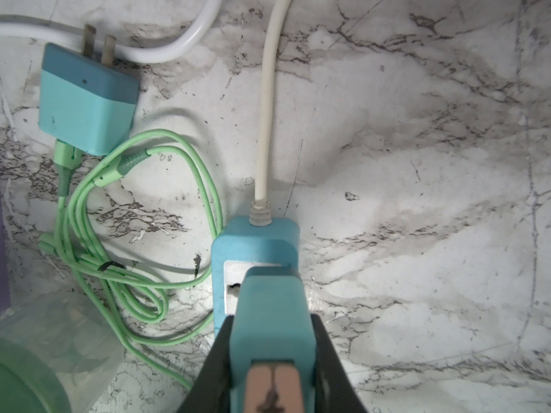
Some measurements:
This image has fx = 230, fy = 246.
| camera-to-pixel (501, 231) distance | 138 millimetres. |
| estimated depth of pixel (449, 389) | 166 millimetres. |
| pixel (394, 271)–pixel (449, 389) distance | 93 millimetres. |
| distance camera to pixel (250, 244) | 120 millimetres. |
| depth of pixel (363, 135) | 134 millimetres. |
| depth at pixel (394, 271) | 150 millimetres. |
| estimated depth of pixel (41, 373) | 132 millimetres. |
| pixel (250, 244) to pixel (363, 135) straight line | 87 millimetres. |
